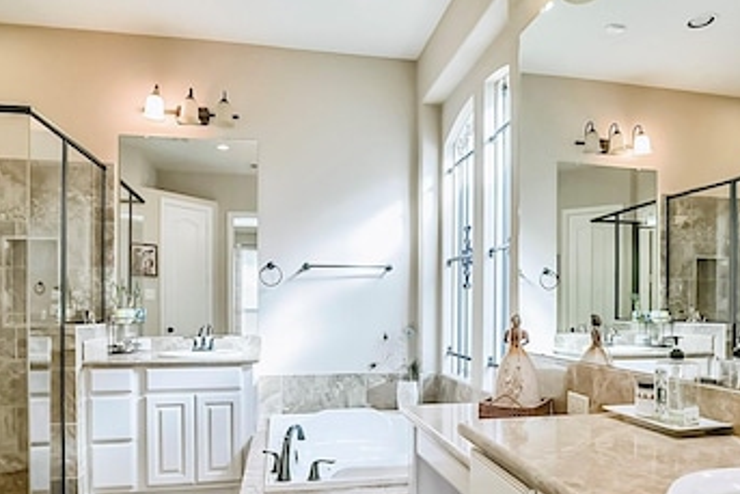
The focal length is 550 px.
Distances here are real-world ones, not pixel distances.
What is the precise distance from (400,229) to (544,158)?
1832mm

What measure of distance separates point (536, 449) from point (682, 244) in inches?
28.7

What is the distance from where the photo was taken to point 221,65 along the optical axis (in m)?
3.66

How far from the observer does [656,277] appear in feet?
4.95

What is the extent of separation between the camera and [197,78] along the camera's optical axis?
11.9 ft

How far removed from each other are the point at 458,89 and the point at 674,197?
2027 millimetres

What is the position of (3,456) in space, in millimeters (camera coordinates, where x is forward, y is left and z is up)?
(2885, 1924, -1112)

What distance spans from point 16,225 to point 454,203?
2.44m

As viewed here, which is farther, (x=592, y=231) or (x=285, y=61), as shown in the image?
(x=285, y=61)

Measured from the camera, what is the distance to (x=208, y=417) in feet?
10.3

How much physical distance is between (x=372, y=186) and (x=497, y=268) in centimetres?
132

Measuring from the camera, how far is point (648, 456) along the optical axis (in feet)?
3.38

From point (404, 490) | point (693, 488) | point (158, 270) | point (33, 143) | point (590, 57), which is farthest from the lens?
point (158, 270)

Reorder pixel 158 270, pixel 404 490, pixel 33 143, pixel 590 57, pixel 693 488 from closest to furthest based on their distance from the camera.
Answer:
pixel 693 488 < pixel 590 57 < pixel 404 490 < pixel 33 143 < pixel 158 270

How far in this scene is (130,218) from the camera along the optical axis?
3540 millimetres

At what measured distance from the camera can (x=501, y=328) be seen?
255 centimetres

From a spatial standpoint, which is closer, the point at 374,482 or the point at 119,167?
the point at 374,482

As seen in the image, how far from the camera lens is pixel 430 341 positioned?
11.9ft

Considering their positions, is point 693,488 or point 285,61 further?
point 285,61

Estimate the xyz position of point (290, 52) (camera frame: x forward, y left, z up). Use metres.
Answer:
(3.73, 0.51, 1.23)

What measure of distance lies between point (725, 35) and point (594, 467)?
105 cm

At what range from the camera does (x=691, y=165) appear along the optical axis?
1.41 metres

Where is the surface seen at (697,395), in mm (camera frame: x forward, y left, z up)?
(1324, -821, -375)
